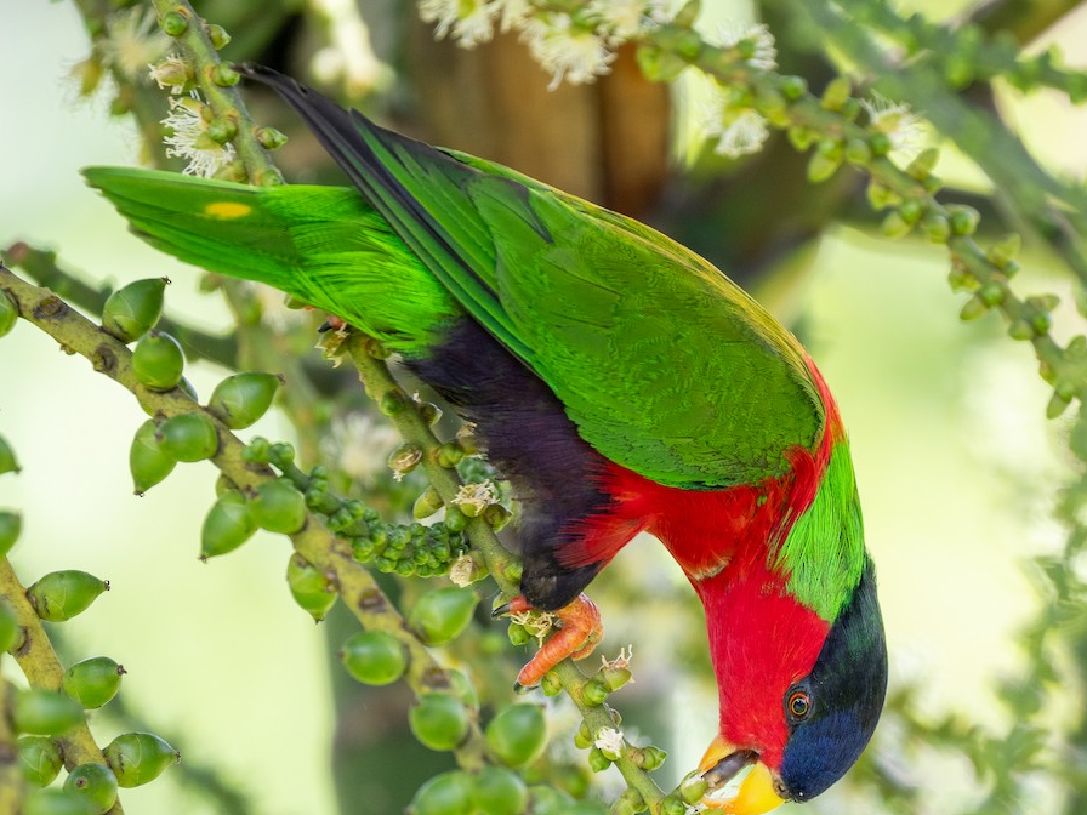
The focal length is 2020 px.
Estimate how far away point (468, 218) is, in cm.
34.9
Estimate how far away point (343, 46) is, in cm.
37.5
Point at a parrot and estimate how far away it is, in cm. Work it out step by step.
Location: (588, 414)
Edges: (245, 70), (886, 682)
Span in pixels = √((886 - 245)² + (682 - 70)²) = 886 px
Actual span ≈ 15.8 cm
Depth = focal length × actual span / span in pixels = 2020 × 15.8 / 886 = 36.0 cm
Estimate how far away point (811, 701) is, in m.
0.367
